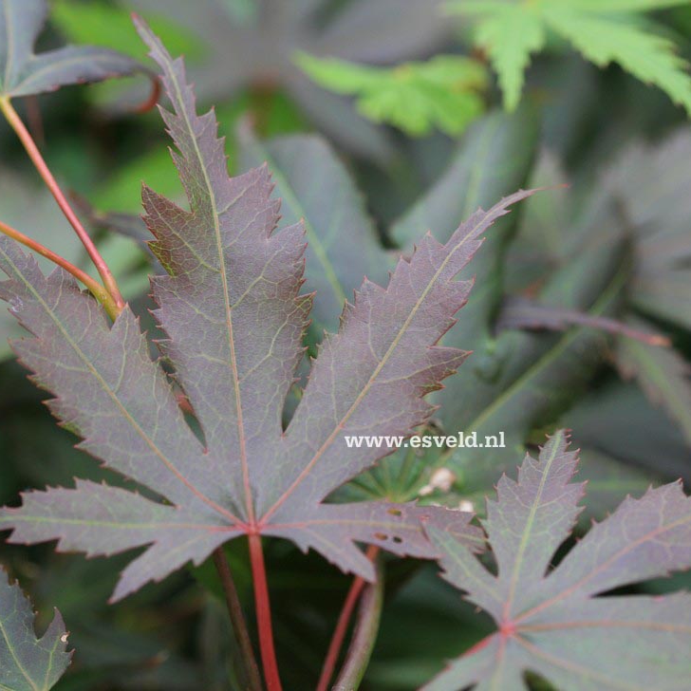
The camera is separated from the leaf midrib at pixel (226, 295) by 15.4 centimeters.
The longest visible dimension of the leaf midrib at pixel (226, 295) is 6.1 centimeters.
